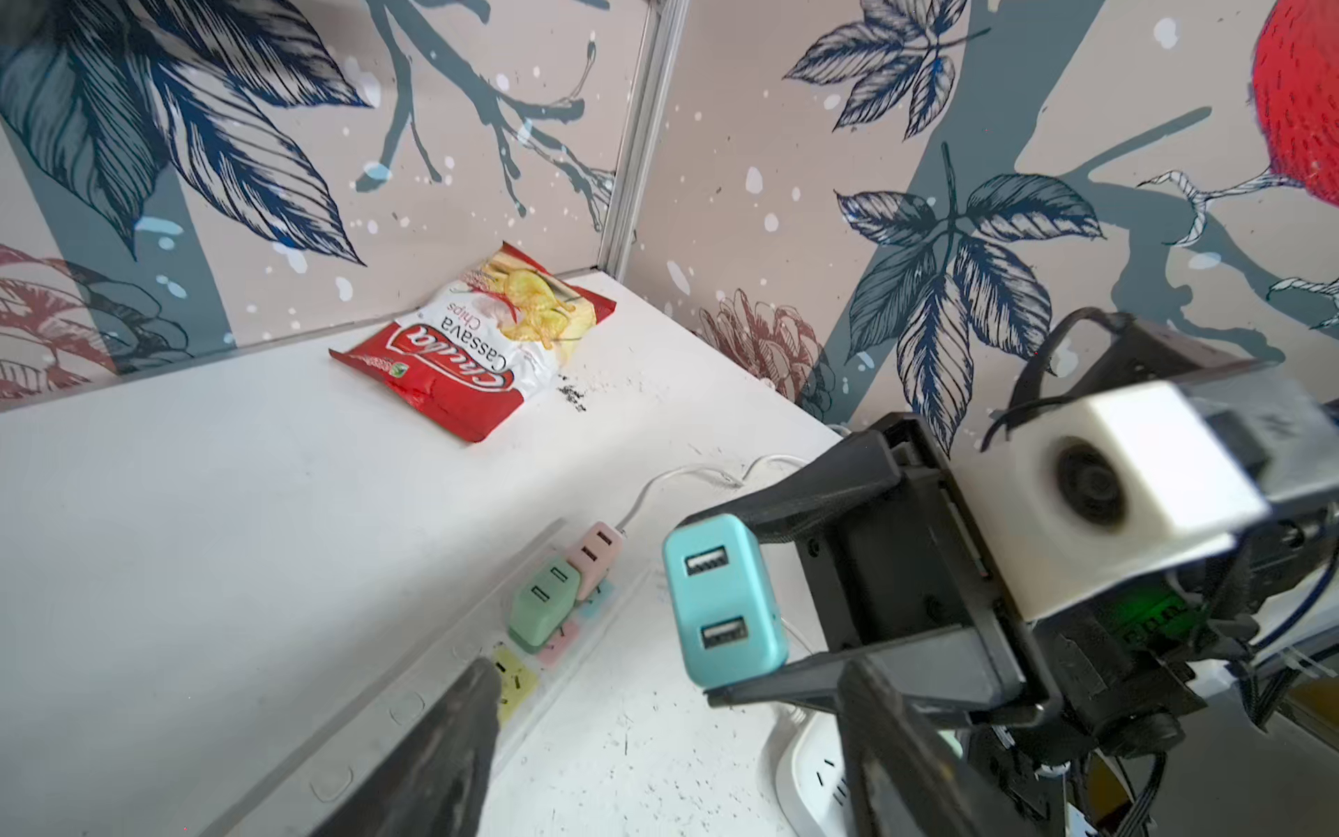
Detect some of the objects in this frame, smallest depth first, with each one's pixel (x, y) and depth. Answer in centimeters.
1. green USB charger: [540, 605]; 29.6 cm
2. white power strip: [813, 793]; 30.7 cm
3. pink USB charger: [593, 556]; 33.6 cm
4. red chips bag: [493, 338]; 53.8 cm

